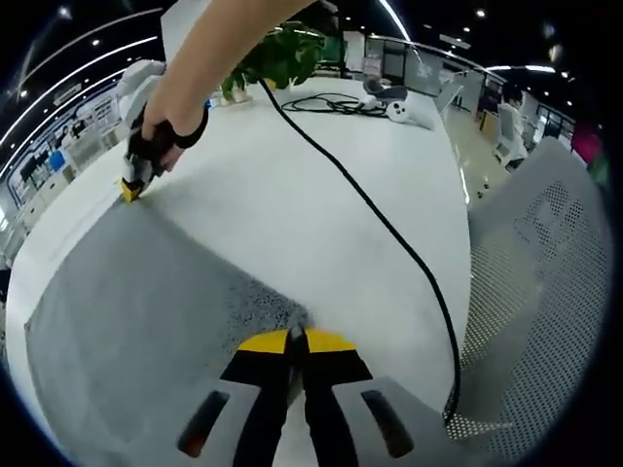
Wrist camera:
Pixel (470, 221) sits 7.8 inches from the camera.
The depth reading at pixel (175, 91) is 4.3 inches.
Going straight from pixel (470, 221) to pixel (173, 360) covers 13.0 inches.
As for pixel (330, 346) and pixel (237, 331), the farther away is pixel (237, 331).
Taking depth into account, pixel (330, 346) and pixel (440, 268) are 5.2 inches apart.
